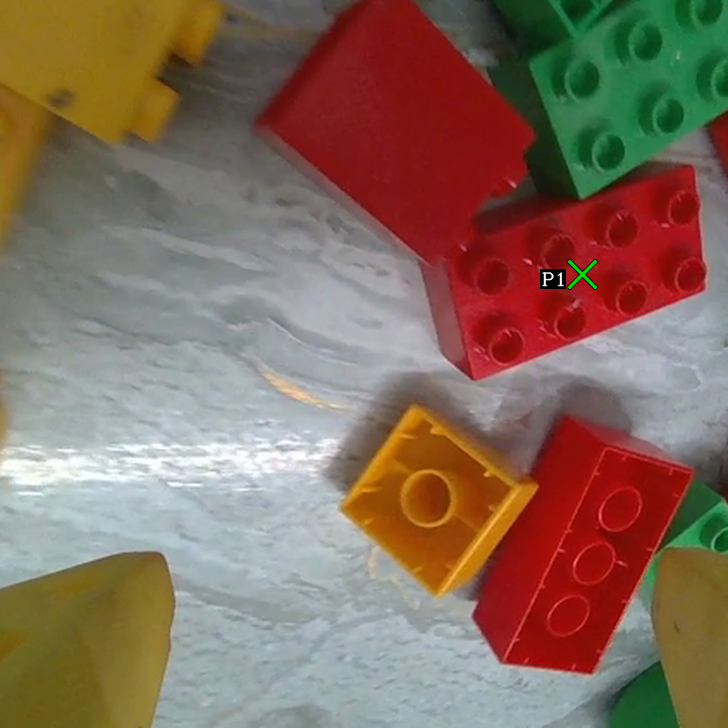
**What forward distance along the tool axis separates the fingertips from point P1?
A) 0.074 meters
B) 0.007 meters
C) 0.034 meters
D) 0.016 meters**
A

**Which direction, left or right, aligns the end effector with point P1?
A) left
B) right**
B

